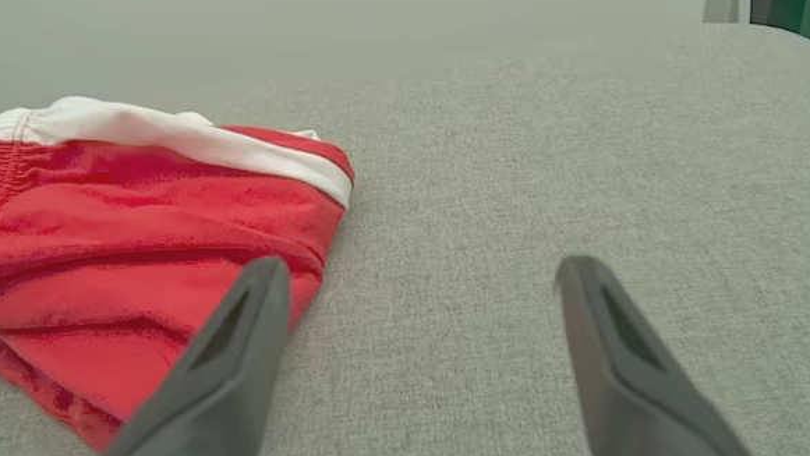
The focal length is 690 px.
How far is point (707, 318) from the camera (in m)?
0.241
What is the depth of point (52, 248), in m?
0.226
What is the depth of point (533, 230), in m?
0.283
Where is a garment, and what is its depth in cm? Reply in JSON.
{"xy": [110, 215], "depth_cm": 24.0}
